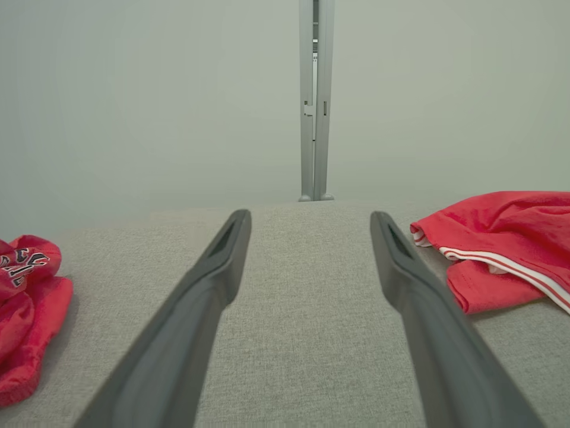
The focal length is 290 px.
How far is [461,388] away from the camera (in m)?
0.054

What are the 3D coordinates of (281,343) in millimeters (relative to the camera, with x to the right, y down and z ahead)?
(-2, 111, 251)

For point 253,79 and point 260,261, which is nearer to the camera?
point 260,261

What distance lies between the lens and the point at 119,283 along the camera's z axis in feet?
1.087

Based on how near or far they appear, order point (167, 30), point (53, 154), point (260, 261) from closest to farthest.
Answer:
point (260, 261) < point (167, 30) < point (53, 154)

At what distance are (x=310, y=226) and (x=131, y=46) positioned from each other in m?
0.588

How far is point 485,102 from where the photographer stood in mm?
761

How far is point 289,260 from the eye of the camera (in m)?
0.348

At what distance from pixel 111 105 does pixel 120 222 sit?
0.380m

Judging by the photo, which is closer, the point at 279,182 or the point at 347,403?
the point at 347,403

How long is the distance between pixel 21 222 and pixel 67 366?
2.594ft

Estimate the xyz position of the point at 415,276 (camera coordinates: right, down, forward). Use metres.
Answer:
(0.036, 0.017, 0.077)

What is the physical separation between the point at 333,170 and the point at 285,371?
654mm

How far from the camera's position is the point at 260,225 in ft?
1.411

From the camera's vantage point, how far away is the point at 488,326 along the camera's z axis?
0.820 ft

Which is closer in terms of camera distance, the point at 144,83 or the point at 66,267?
the point at 66,267

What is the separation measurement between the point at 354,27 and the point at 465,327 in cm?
76.6

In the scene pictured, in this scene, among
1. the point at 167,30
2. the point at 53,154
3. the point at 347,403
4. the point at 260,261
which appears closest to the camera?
the point at 347,403

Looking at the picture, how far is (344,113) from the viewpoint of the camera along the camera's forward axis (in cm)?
74.6

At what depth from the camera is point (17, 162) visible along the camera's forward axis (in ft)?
2.407

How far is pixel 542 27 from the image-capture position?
68.0 cm

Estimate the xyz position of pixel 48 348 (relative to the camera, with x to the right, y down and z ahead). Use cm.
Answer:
(-20.7, 11.8, 26.0)

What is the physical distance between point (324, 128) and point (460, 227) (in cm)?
50.5
